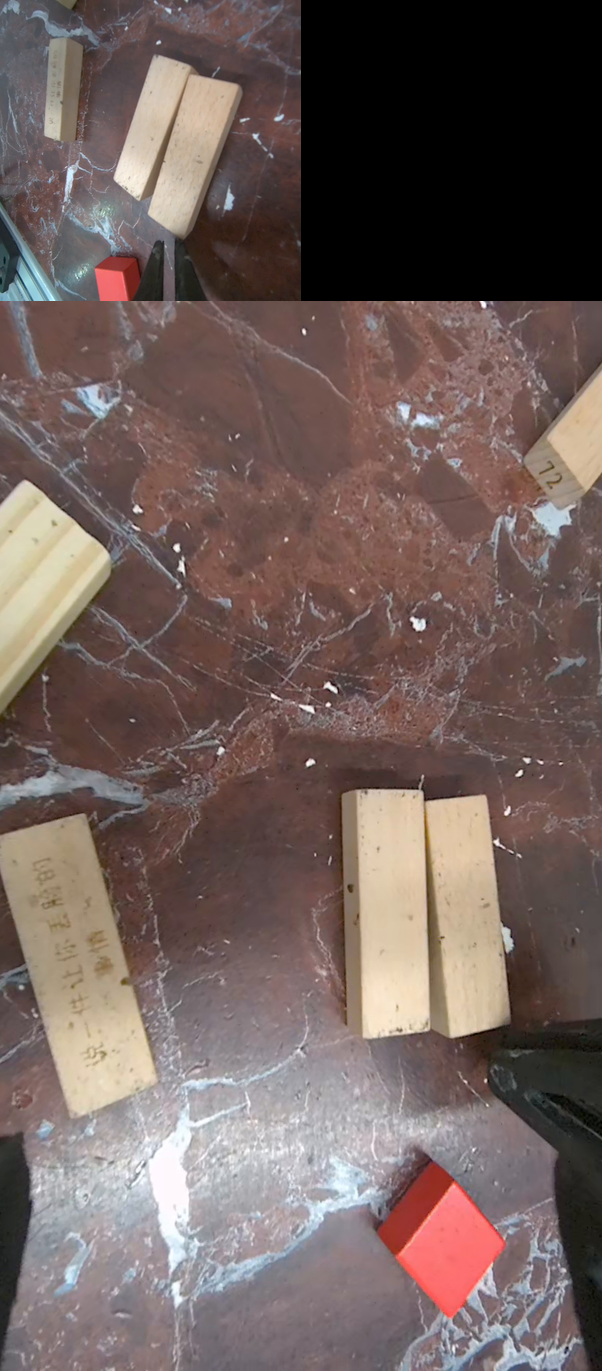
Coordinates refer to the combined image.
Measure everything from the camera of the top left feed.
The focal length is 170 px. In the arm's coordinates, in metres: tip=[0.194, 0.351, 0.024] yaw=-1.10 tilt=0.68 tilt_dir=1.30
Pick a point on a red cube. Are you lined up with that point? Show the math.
Red cube: at (117, 276)
Where the gripper would land if lowered straight down: (176, 237)
Gap right in the image ≈ -0.036 m
Gap up in the image ≈ -0.027 m
Image right, in the arm's axes = (cos(yaw), sin(yaw)) = (cos(-1.10), sin(-1.10)) = (0.454, -0.891)
Image up, in the arm's axes = (-sin(yaw), cos(yaw)) = (0.891, 0.454)
Move = gap right × image right + gap up × image up = -0.036 × (0.454, -0.891) + (-0.027) × (0.891, 0.454) = (-0.040, 0.020) m
Goal = tip + move = (0.194, 0.351) + (-0.040, 0.020) = (0.154, 0.371) m
Length of the move = √((-0.040)² + 0.020²) = 0.045 m
Lined up (within 0.02 m)? 0.045 ≥ 0.02, so no
